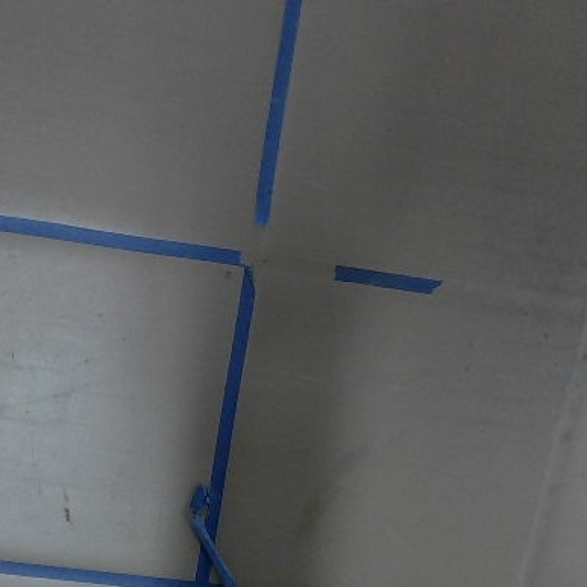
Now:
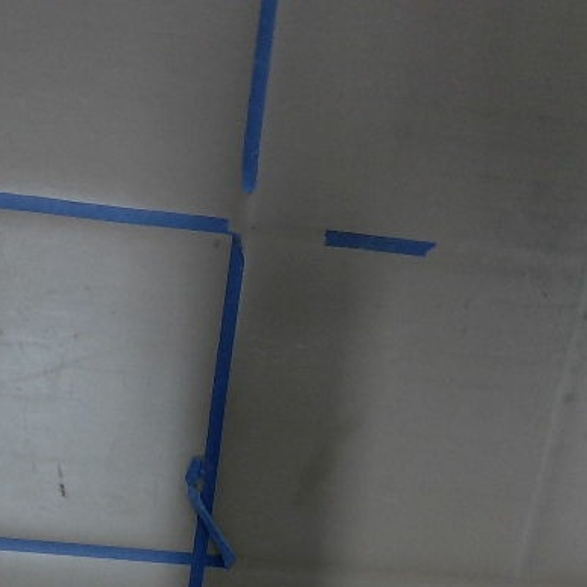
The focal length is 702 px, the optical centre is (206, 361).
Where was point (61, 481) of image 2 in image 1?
[66, 506]
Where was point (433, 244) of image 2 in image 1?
[439, 283]
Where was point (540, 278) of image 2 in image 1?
[542, 318]
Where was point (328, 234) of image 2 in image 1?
[338, 269]
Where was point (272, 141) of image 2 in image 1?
[286, 178]
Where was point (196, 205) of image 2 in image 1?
[210, 237]
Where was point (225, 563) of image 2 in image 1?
out of view
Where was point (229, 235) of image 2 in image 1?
[241, 267]
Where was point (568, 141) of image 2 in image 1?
[571, 188]
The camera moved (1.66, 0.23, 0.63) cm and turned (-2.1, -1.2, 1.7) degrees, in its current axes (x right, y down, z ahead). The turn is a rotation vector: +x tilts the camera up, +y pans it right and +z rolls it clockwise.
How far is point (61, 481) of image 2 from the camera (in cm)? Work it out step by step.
Match in image 1: (66, 506)
Lens distortion: small
Corrected for the turn = (66, 506) rotated by (2.1, 1.2, -1.7) degrees = (86, 483)
Shift in x = 86 − 61 = 25 px
Pixels from centre = 86 − 206 = -120 px
Depth = (focal length × move right − pixels from centre × move ahead) / shift = (702 × 1.66 − (-120) × 0.63) / 25 = (1165.32 − (-75.6)) / 25 = 1240.92 / 25 = 49.6 cm
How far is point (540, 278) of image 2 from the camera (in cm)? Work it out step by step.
Match in image 1: (542, 318)
Lens distortion: small
Corrected for the turn = (542, 318) rotated by (2.1, 1.2, -1.7) degrees = (560, 281)
Shift in x = 560 − 540 = 20 px
Pixels from centre = 560 − 206 = 354 px
Depth = (focal length × move right − pixels from centre × move ahead) / shift = (702 × 1.66 − 354 × 0.63) / 20 = (1165.32 − 223.02) / 20 = 942.3 / 20 = 47.1 cm
